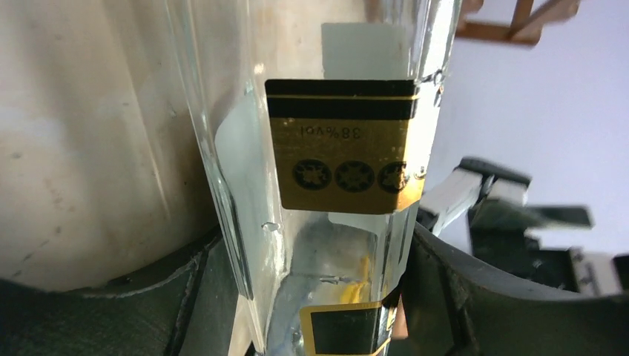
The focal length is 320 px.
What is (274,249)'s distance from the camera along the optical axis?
95 mm

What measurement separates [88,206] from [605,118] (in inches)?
33.23

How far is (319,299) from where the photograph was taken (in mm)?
98

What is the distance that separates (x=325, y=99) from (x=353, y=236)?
39mm

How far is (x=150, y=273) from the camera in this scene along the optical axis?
7.9 cm

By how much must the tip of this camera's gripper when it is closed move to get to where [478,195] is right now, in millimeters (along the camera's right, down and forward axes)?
(284, 12, 424)

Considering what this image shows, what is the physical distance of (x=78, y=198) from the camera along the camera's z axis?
70 millimetres

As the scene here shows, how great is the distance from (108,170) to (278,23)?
53mm

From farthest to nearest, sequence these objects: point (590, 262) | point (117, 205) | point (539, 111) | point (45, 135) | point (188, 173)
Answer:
point (539, 111) > point (590, 262) > point (188, 173) > point (117, 205) > point (45, 135)

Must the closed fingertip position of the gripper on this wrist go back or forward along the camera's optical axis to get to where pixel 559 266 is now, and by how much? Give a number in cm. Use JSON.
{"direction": "forward", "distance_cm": 13.9}

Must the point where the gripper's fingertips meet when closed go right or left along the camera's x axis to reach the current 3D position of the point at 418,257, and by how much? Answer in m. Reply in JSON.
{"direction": "right", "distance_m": 0.032}

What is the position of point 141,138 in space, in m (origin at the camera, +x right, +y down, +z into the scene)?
(-0.048, -0.011, 0.086)

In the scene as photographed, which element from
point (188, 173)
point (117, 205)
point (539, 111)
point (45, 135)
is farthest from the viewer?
point (539, 111)

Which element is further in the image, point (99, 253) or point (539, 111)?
point (539, 111)

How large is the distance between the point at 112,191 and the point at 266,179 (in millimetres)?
38

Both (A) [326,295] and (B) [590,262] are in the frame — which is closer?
(A) [326,295]

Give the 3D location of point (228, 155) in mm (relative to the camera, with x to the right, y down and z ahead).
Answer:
(-24, -6, 85)

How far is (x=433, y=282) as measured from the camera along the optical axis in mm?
89

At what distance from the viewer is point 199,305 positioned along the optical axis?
8.4cm

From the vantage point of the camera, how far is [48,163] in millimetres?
62

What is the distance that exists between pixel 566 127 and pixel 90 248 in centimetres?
81.4

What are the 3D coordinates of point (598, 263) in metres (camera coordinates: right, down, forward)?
(0.244, 0.075, 0.278)

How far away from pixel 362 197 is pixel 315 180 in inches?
0.50

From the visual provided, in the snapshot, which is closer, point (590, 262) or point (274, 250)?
point (274, 250)

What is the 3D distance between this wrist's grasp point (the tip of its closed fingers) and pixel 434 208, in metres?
0.38

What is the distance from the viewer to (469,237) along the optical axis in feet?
1.02

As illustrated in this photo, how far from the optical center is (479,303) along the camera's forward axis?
0.208 ft
